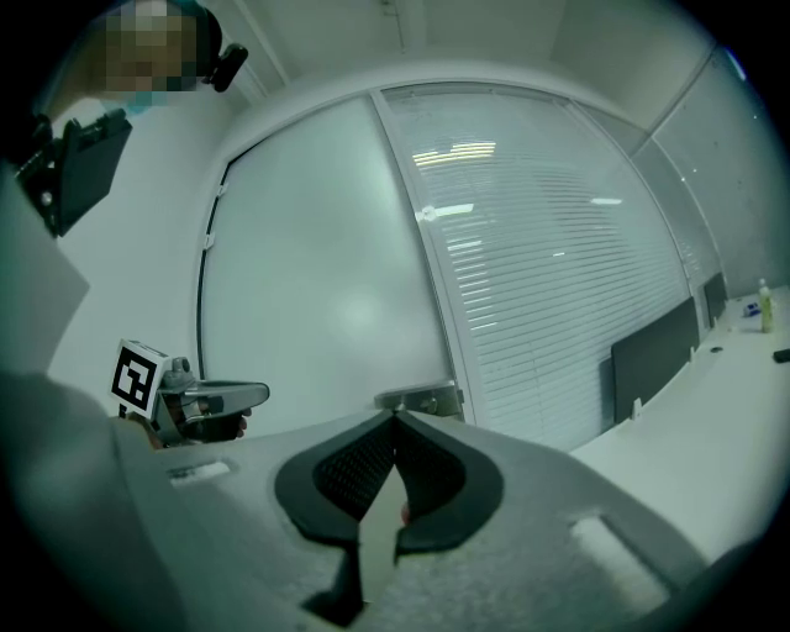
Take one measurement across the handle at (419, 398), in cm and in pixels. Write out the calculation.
Physical size ≈ 17.2 cm
Edges: (374, 398), (461, 398)
Apparent size = 461 − 374 = 87 px
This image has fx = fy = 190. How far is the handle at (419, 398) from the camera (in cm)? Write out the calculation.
Distance from the camera = focal length × physical size ÷ apparent size = 190 × 17.2 ÷ 87 = 37.6 cm
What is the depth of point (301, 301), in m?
0.474
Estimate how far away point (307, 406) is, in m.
0.436
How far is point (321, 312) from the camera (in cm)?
46.3
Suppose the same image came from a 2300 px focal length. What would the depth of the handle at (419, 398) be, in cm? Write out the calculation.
Distance from the camera = focal length × physical size ÷ apparent size = 2300 × 17.2 ÷ 87 = 454.7 cm
